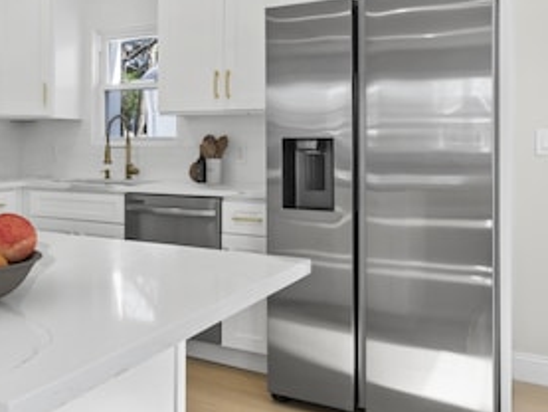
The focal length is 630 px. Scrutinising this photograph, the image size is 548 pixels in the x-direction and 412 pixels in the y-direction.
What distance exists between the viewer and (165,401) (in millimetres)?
1323

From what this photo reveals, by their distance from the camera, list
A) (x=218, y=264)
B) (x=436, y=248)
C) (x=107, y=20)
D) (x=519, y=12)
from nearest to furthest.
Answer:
1. (x=218, y=264)
2. (x=436, y=248)
3. (x=519, y=12)
4. (x=107, y=20)

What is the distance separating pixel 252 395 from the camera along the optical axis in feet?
10.2

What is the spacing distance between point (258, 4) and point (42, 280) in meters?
2.62

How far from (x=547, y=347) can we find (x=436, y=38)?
169cm

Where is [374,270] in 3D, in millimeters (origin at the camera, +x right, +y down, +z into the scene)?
(406, 259, 2771)

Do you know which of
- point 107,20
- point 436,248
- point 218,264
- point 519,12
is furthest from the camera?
point 107,20

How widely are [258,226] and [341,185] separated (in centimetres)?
59

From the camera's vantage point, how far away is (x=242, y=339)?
11.0ft

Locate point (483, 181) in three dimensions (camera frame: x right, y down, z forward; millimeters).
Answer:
(789, -106, 2569)

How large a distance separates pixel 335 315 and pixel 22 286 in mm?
1960

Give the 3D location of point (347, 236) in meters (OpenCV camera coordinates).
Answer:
(0.30, 0.12, 2.80)

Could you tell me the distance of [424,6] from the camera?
2575mm

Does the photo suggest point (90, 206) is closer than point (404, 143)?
No

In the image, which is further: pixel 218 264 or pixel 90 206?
pixel 90 206

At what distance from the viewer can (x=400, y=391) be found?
2773 millimetres

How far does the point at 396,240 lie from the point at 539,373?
1210 millimetres

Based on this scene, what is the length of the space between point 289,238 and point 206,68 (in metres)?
1.19

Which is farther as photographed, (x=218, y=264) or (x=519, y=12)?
(x=519, y=12)

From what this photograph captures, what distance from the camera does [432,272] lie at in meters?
2.68

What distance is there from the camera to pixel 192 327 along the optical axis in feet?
3.02

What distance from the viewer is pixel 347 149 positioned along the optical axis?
9.02 feet

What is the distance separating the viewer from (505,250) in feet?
9.07
